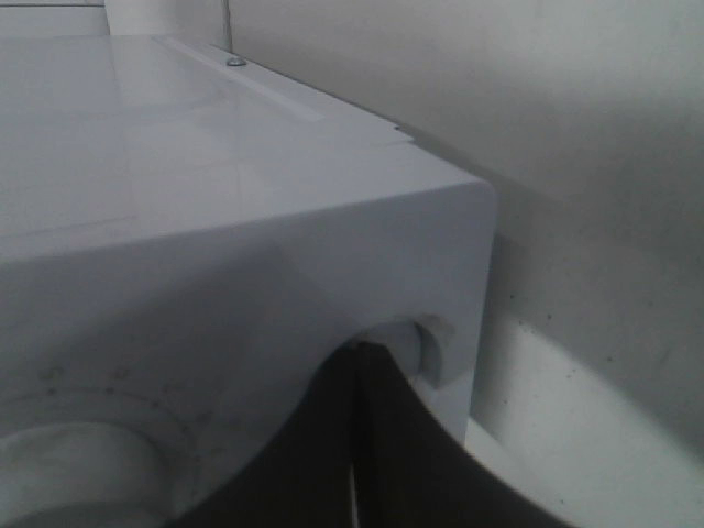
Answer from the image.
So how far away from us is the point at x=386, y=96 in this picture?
Close to 17.7 cm.
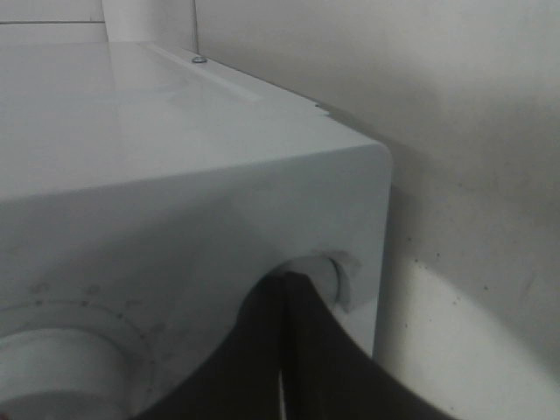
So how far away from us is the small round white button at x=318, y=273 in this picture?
Close to 11.8 cm.
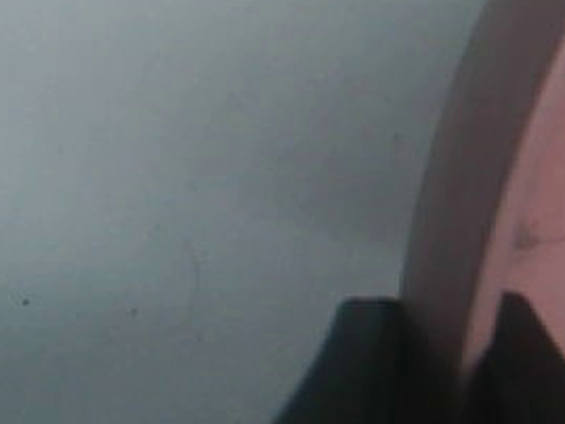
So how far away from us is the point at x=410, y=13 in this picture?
Close to 28.4 cm.
